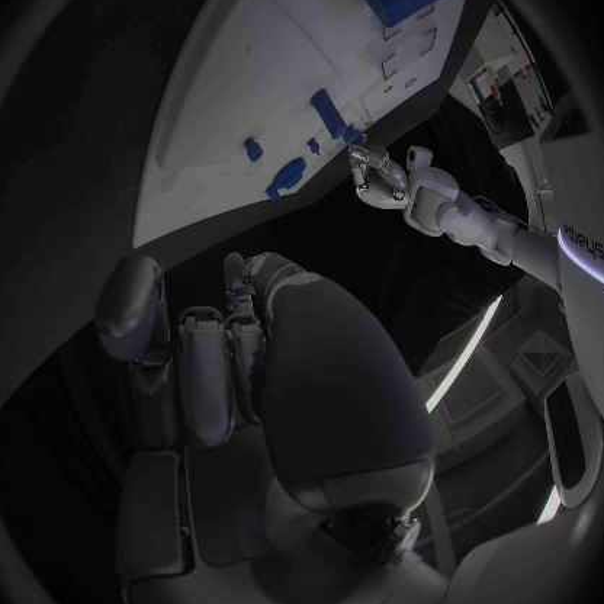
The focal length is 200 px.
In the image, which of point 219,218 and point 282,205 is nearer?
point 219,218

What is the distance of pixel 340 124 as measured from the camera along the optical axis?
14.4 centimetres

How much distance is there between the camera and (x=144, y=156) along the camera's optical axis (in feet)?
0.326

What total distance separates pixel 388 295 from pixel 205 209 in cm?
89.8

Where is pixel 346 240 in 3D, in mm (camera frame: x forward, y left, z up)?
(910, -215, 237)

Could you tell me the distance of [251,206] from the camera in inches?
14.25

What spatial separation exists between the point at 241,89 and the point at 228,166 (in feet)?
0.334

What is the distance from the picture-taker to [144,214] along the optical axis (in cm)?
14.0

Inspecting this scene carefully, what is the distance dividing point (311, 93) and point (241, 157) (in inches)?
3.14

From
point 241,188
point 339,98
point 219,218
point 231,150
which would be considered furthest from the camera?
point 219,218

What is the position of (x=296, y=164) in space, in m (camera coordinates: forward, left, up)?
(0.280, 0.005, 0.174)

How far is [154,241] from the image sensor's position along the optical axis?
203mm

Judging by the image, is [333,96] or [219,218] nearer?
[333,96]

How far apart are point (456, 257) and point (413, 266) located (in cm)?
35.4

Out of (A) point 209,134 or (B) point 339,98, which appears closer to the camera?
(A) point 209,134

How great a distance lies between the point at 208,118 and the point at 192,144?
0.019m

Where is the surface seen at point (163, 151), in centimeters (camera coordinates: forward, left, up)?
(9.4, 9.0, 8.2)

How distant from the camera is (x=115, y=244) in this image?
0.140 metres

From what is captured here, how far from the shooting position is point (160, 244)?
220 mm

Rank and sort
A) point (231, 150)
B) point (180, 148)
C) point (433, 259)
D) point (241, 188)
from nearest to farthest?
point (180, 148), point (231, 150), point (241, 188), point (433, 259)

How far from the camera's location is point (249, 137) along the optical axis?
142mm

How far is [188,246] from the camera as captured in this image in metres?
0.297

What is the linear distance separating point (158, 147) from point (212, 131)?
0.130 feet
